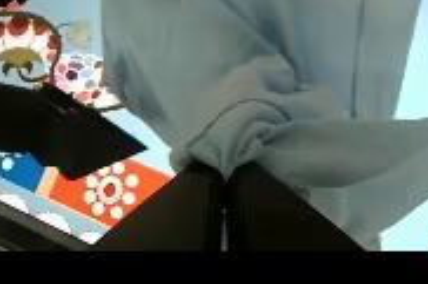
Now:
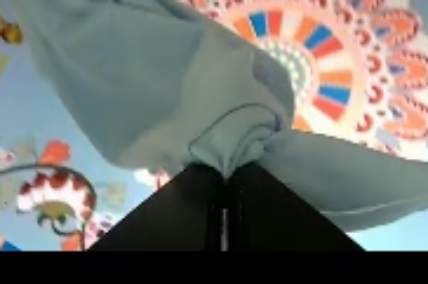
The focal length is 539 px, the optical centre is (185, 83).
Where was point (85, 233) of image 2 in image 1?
[55, 76]
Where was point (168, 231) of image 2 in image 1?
on the gripper
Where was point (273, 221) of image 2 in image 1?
on the gripper
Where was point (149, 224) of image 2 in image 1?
on the gripper
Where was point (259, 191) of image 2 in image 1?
on the gripper
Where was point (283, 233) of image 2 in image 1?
on the gripper
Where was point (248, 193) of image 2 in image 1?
on the gripper
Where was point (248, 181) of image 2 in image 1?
on the gripper
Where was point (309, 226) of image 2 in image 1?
on the gripper
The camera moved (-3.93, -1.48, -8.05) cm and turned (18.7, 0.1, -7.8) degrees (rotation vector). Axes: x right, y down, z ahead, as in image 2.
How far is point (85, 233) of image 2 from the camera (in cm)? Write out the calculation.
Match in image 1: (55, 76)
Lens distortion: small
Corrected for the turn = (55, 76) rotated by (-18.7, -0.1, 7.8) degrees = (38, 238)
Shift in x = 38 - 85 = -47 px
Pixels from centre = 38 - 185 = -147 px
Depth = (focal length · move right - pixels from centre · move ahead) / shift = (539 · (-3.93) - (-147) · (-8.05)) / (-47) = (-2118.27 - 1183.35) / (-47) = -3301.62 / (-47) = 70.2 cm
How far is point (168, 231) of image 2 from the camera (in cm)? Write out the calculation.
Match in image 1: it moves with the camera, so can't triangulate
Depth by eye ≈ 10.6 cm
